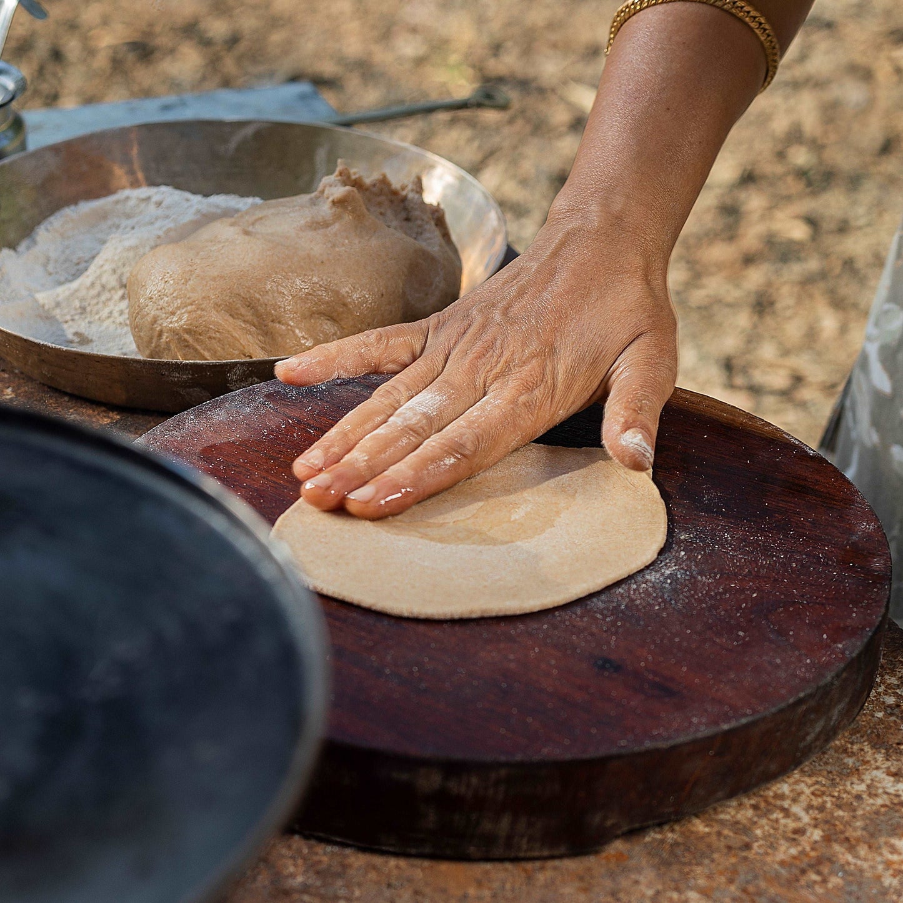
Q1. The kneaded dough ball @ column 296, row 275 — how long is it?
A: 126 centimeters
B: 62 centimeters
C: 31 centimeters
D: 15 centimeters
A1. D

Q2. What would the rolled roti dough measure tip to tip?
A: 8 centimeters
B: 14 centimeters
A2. B

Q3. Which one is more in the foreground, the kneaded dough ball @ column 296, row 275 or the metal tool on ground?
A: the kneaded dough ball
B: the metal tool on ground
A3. A

